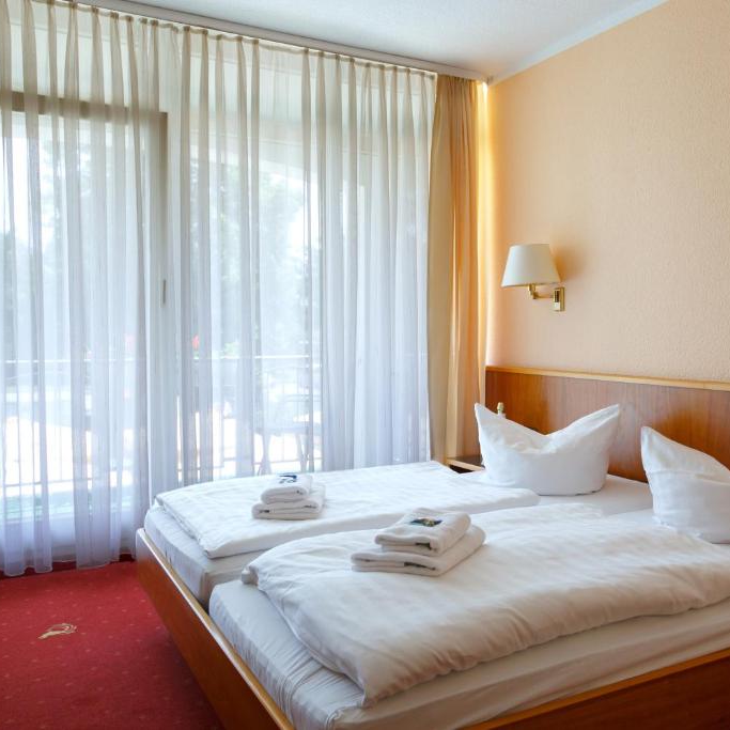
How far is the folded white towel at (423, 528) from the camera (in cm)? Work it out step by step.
Endpoints: (381, 529), (464, 535)
Actual size ≈ 22.5 cm
Apparent size = sqrt((464 - 381)^2 + (535 - 529)^2) = 83 px
Focal length ≈ 740 px
Depth = focal length * actual size / apparent size = 740 * 22.5 / 83 = 200.6 cm
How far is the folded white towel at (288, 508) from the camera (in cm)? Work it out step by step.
Endpoints: (253, 517), (325, 499)
Actual size ≈ 26.7 cm
Apparent size = sqrt((325 - 253)^2 + (517 - 499)^2) = 74 px
Depth = focal length * actual size / apparent size = 740 * 26.7 / 74 = 267.0 cm
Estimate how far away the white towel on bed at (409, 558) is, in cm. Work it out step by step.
Endpoints: (353, 568), (485, 539)
Actual size ≈ 35.0 cm
Apparent size = sqrt((485 - 353)^2 + (568 - 539)^2) = 135 px
Depth = focal length * actual size / apparent size = 740 * 35.0 / 135 = 191.9 cm
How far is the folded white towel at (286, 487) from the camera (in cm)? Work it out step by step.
Endpoints: (260, 495), (313, 491)
Actual size ≈ 19.4 cm
Apparent size = sqrt((313 - 260)^2 + (495 - 491)^2) = 53 px
Depth = focal length * actual size / apparent size = 740 * 19.4 / 53 = 270.9 cm
